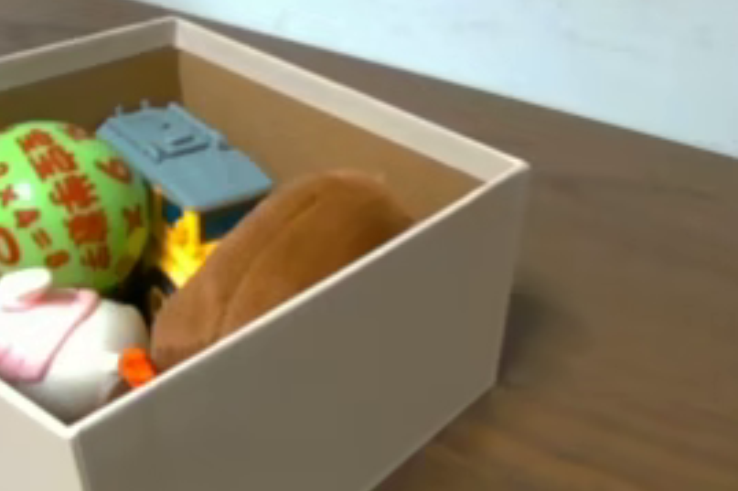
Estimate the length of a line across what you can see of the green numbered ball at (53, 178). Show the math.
True size ~ 5.2 cm
Edge pixels: (43, 267), (60, 123)
Apparent size = sqrt((60 - 43)**2 + (267 - 123)**2) = 145 px
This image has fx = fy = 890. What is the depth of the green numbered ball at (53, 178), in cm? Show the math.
Distance = focal length * true size / apparent size = 890 * 5.2 / 145 = 31.9 cm
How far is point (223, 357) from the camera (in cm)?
21.6
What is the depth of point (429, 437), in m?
0.344
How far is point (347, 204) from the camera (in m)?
0.292
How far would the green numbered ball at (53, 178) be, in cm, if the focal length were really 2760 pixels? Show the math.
Distance = focal length * true size / apparent size = 2760 * 5.2 / 145 = 99.0 cm
